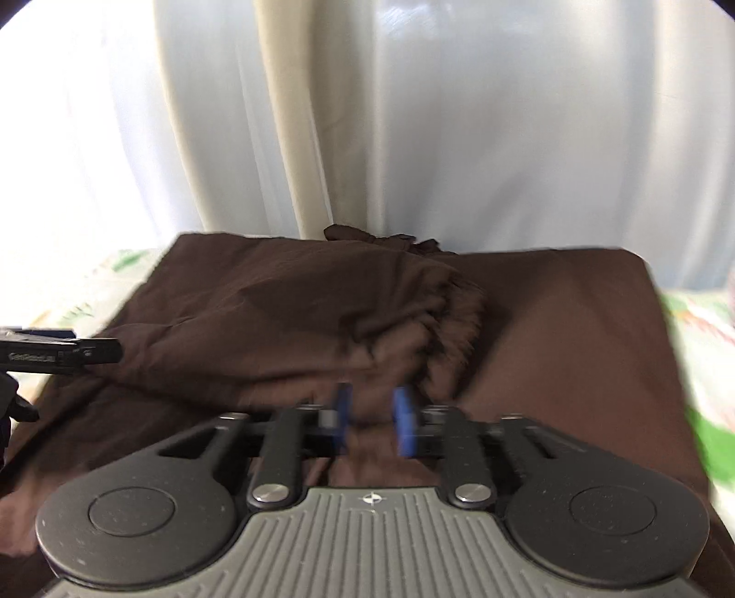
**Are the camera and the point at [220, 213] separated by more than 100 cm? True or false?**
False

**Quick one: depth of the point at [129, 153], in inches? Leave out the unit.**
18.1

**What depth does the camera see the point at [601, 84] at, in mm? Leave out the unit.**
272

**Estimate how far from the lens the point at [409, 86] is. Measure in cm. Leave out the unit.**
35.1

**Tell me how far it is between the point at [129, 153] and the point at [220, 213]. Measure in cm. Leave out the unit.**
24.4

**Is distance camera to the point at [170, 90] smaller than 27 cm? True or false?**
False

